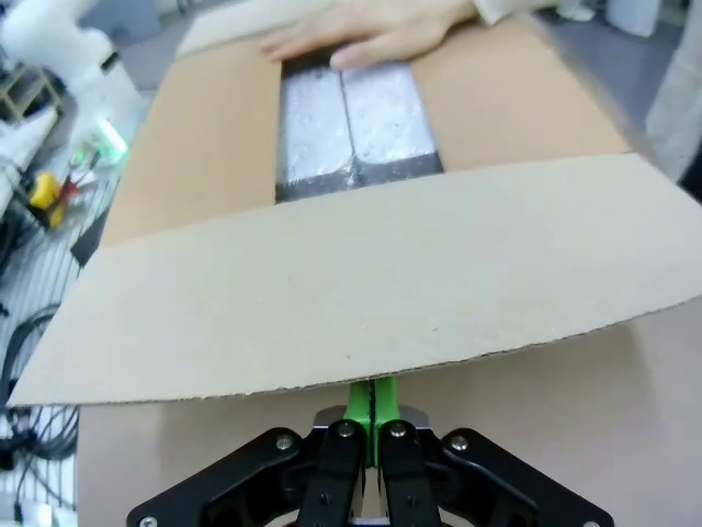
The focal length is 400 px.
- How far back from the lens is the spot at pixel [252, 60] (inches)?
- 12.1 in
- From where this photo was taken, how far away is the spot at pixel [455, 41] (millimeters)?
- 302 mm
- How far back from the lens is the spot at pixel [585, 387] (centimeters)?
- 23.3 cm
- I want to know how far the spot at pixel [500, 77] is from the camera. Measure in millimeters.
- 256 mm
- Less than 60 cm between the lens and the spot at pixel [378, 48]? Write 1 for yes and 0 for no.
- 1
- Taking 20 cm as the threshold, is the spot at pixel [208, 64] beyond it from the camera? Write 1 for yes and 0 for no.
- 1
